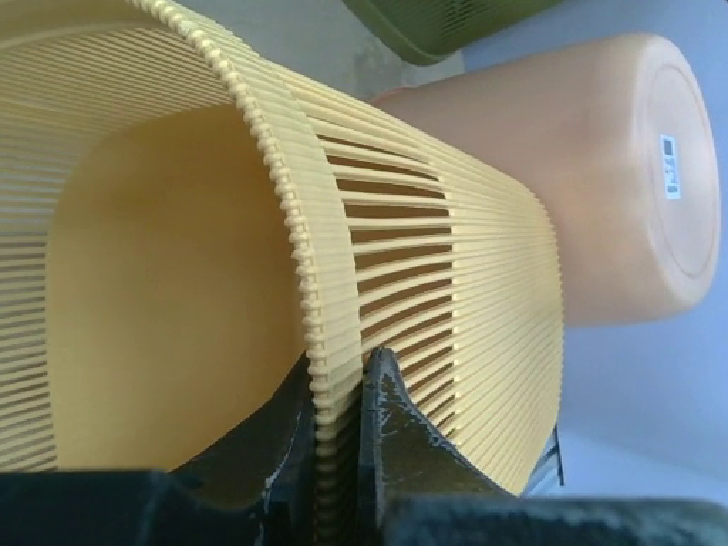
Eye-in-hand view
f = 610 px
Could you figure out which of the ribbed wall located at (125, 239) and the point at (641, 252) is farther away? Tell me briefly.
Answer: Farther: the point at (641, 252)
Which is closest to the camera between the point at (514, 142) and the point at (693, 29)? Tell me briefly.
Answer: Pretty sure it's the point at (514, 142).
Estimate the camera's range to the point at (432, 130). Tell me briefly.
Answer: I'd say 45 cm.
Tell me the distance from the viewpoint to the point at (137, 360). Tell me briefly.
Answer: Its depth is about 23 cm.
